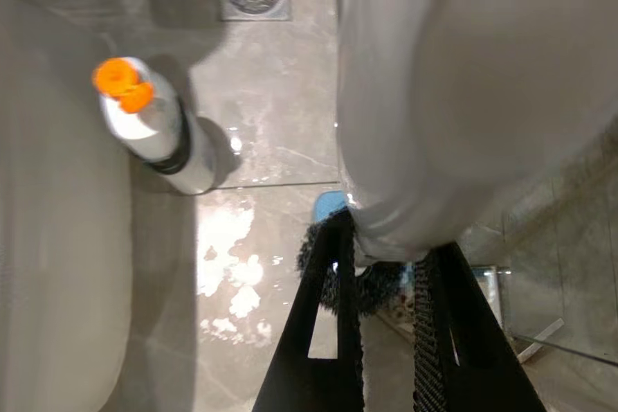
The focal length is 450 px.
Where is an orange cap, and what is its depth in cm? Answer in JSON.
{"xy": [115, 77], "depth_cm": 35.0}
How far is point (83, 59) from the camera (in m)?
0.513
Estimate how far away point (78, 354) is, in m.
0.472
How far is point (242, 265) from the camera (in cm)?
60.9
